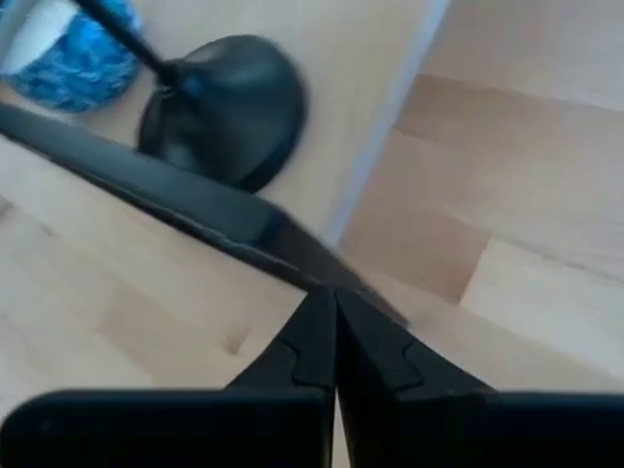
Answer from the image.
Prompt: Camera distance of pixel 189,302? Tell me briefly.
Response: In camera coordinates, pixel 189,302 has a depth of 31.6 cm.

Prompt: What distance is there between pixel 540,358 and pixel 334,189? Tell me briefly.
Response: Pixel 540,358 and pixel 334,189 are 16.3 cm apart.

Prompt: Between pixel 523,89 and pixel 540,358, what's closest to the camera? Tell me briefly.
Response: Between pixel 540,358 and pixel 523,89, the nearer to the camera turns out to be pixel 540,358.

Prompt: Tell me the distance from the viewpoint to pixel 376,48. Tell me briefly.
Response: From the lens, pixel 376,48 is about 14.1 cm away.

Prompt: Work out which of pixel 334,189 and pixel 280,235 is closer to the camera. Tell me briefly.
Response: Looking at pixel 334,189 and pixel 280,235, what sits nearer the lens is pixel 280,235.

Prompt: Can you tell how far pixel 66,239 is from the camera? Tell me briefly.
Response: The distance from the camera to pixel 66,239 is 39.0 cm.

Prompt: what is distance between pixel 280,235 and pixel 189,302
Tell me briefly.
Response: The Euclidean distance from pixel 280,235 to pixel 189,302 measures 23.8 cm.

